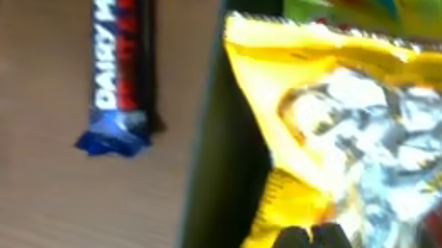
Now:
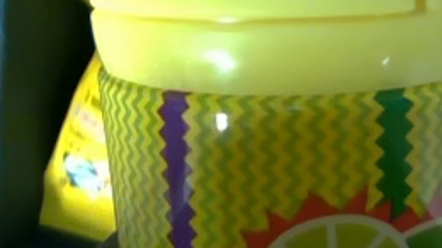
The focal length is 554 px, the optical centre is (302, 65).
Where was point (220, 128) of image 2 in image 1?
out of view
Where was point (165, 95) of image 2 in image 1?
moved
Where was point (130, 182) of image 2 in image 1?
moved
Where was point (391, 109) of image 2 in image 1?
moved
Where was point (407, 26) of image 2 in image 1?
out of view
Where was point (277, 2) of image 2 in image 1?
out of view
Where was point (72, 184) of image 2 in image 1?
out of view
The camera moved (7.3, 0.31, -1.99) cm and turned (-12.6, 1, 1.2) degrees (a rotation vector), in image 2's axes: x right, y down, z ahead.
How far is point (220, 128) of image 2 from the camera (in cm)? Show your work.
Same point in image 1: out of view, so can't triangulate
Estimated depth ≈ 5.7 cm
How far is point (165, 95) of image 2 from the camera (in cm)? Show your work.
Same point in image 1: it moved, so can't triangulate
Estimated depth ≈ 6.0 cm
